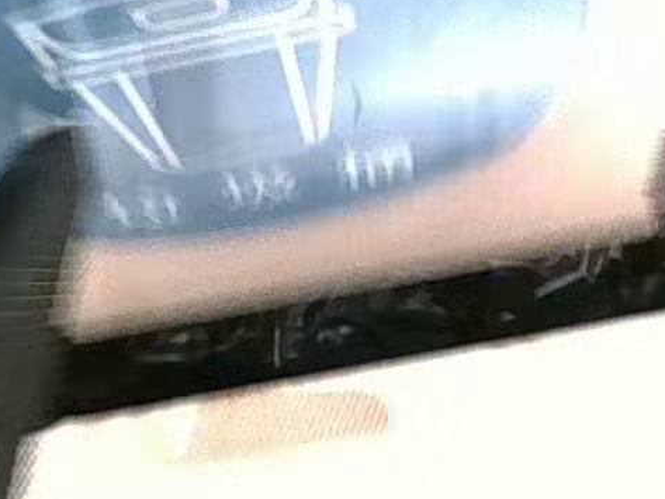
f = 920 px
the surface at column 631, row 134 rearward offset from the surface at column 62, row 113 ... 45 mm
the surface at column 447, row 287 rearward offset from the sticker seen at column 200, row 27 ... 103 mm
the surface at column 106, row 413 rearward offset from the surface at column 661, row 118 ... 51 mm
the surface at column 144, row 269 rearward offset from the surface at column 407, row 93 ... 48 mm
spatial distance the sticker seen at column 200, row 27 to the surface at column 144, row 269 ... 83 mm
